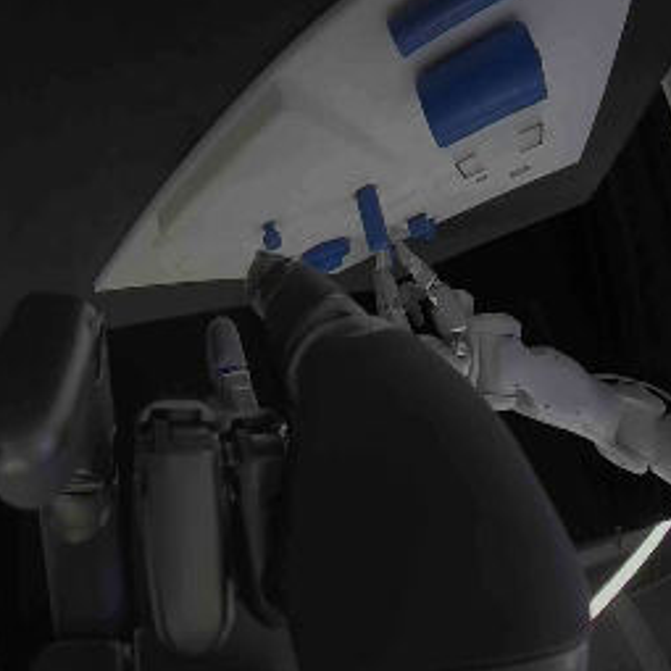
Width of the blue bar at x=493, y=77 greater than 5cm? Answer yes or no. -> No.
